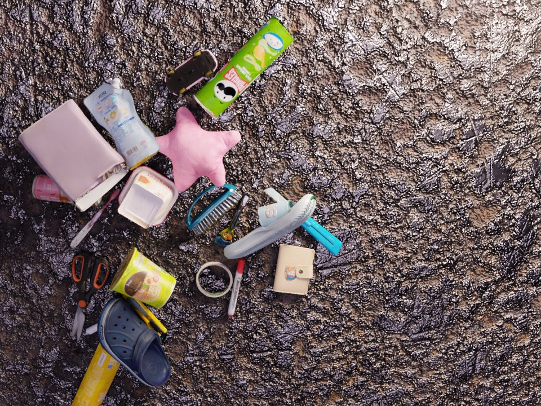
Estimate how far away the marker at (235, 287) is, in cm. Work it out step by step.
Edges: (242, 257), (230, 316)
Real span across the view ≈ 14.2 cm
Apparent span = √((242 - 230)² + (316 - 257)²) = 60 px
Focal length ≈ 520 px
Depth = focal length · real span / apparent span = 520 · 14.2 / 60 = 123.1 cm
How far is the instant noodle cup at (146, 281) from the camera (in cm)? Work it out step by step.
Edges: (119, 266), (171, 293)
Real span across the view ≈ 13.5 cm
Apparent span = √((171 - 119)² + (293 - 266)²) = 59 px
Depth = focal length · real span / apparent span = 520 · 13.5 / 59 = 119.0 cm
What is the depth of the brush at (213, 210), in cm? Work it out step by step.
Edges: (186, 226), (234, 186)
Real span across the view ≈ 14.1 cm
Apparent span = √((234 - 186)² + (226 - 186)²) = 62 px
Depth = focal length · real span / apparent span = 520 · 14.1 / 62 = 118.3 cm
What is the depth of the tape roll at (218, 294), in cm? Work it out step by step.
Edges: (195, 279), (233, 279)
Real span across the view ≈ 9.0 cm
Apparent span = 233 - 195 = 38 px
Depth = focal length · real span / apparent span = 520 · 9.0 / 38 = 123.2 cm
